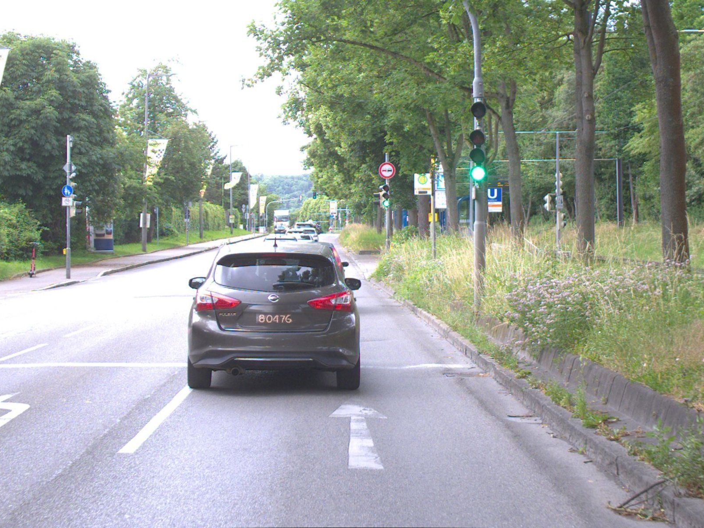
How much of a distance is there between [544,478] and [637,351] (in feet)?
10.8

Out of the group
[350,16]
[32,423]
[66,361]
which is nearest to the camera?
[32,423]

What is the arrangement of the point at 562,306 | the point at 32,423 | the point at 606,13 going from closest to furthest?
the point at 32,423, the point at 562,306, the point at 606,13

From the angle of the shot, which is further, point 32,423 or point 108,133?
point 108,133

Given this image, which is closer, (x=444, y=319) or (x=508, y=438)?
(x=508, y=438)

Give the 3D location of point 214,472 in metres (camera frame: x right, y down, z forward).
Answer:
(-0.93, 1.40, 10.20)

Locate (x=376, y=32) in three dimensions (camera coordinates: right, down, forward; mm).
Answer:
(630, -5936, 38850)

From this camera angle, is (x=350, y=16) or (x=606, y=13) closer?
(x=606, y=13)

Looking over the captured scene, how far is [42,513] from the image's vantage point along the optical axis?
8.45 m

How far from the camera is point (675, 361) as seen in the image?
11.8m

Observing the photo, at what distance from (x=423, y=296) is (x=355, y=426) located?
22.1m

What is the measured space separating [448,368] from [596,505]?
9573mm

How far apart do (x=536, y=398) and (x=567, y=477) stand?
4118mm

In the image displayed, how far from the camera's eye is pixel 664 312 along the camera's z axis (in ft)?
44.1

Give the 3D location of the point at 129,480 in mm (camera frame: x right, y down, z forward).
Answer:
(-1435, 1386, 9721)

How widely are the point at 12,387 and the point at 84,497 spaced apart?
23.6 feet

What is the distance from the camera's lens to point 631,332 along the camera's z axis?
13176mm

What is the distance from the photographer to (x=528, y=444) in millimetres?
11567

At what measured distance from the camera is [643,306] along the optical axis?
13840 mm

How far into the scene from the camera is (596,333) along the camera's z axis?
15743 millimetres

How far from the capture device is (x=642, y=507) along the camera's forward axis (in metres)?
8.63

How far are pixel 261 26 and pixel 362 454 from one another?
81.7ft

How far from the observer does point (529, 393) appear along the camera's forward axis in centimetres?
1475
